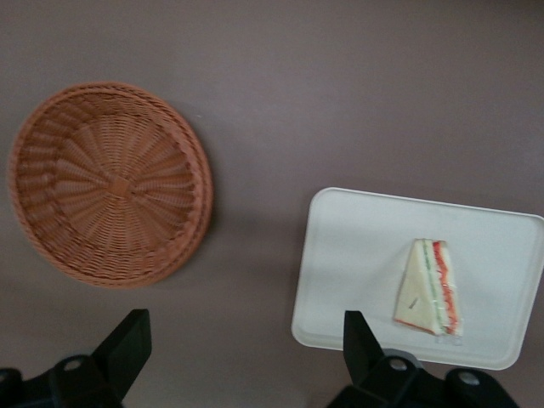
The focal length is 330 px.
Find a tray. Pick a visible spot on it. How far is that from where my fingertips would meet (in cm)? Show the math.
Where the fingertips would meet: at (249, 314), depth ≈ 16.3 cm
Tray: at (361, 233), depth ≈ 51.8 cm
Forward = object depth − fingertip depth = 51.8 − 16.3 = 35.5 cm
Right of the fingertips ≈ 14.9 cm
Down from the fingertips ≈ -1.3 cm
Distance = √(forward² + right² + down²) = √(35.5² + 14.9² + (-1.3)²) = 38.5 cm
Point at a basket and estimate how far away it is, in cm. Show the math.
Pixel: (110, 178)
Edge pixels: (110, 82), (110, 286)
Size in the image = 286 − 82 = 204 px
Real size ≈ 28.9 cm
Depth = focal length × real size ÷ size in the image = 330 × 28.9 ÷ 204 = 46.8 cm
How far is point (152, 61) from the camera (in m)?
0.49
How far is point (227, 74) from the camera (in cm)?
48.7
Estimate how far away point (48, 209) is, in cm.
50.0
